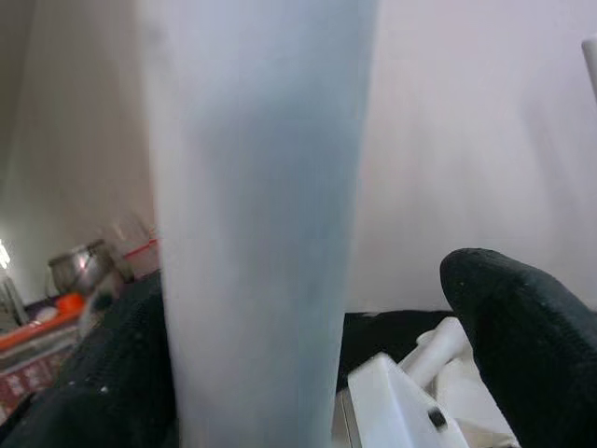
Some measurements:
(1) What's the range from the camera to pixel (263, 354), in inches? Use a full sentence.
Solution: The distance between the camera and pixel (263, 354) comes out to 2.4 inches.
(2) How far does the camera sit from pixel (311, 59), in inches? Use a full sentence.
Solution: The photo places pixel (311, 59) at a depth of 2.1 inches.
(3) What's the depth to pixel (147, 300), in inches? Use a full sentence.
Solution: Judging by eye, pixel (147, 300) is 2.7 inches from the camera.
